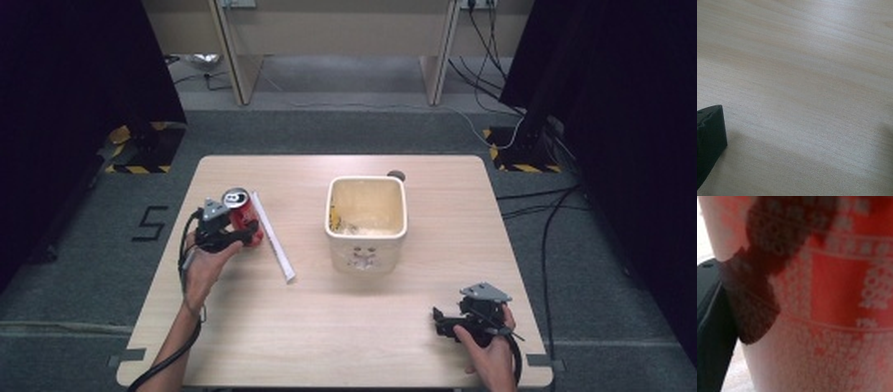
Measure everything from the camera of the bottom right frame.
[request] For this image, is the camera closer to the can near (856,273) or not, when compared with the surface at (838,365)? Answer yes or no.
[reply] yes
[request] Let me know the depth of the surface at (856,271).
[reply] Depth: 5.1cm.
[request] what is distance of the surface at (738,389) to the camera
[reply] I'd estimate 15.9cm.
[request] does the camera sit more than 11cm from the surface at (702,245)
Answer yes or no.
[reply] yes
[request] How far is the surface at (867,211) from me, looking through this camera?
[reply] Somewhere near 4.3cm.
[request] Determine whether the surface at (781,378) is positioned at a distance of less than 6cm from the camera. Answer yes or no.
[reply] no
